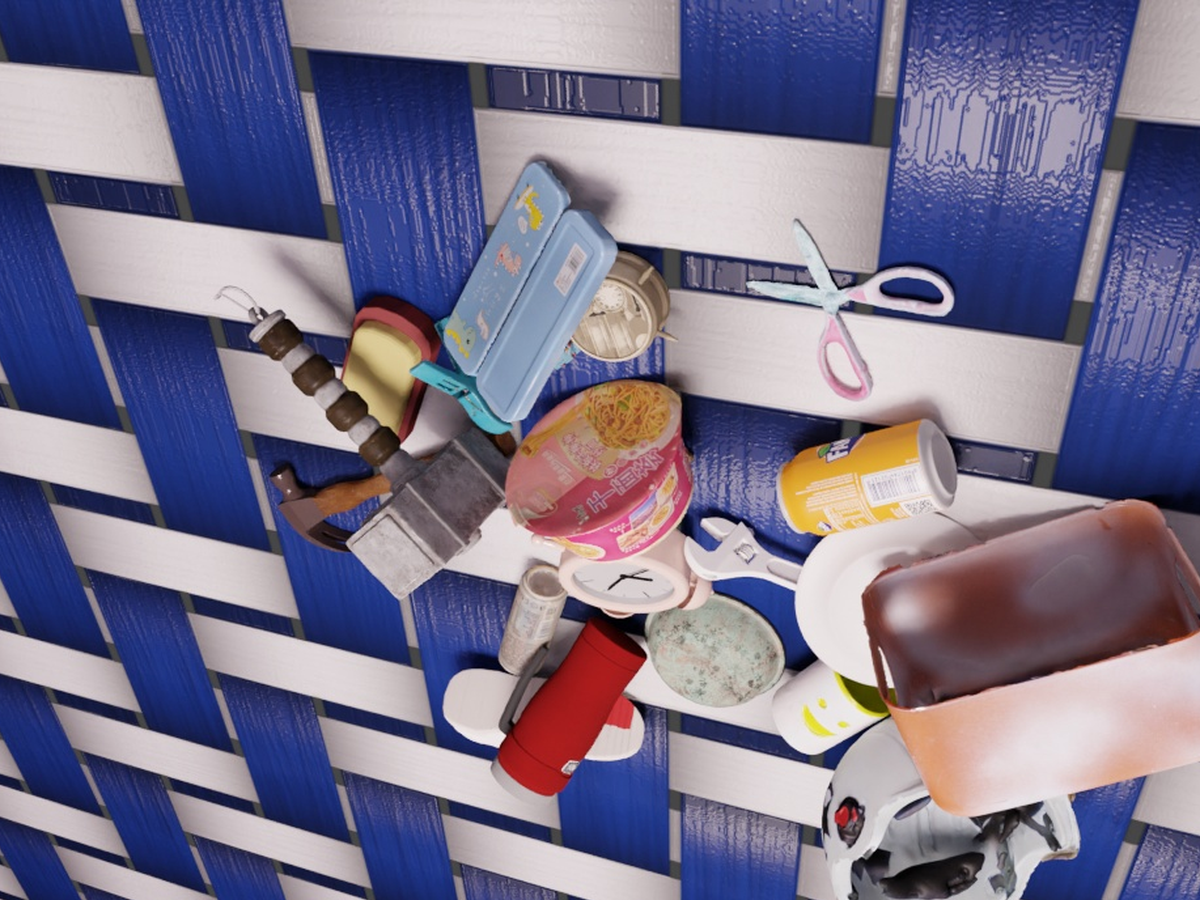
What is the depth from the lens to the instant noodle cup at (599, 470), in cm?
109.9
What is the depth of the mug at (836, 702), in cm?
121.9
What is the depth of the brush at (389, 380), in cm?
119.4
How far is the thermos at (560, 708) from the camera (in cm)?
130.1
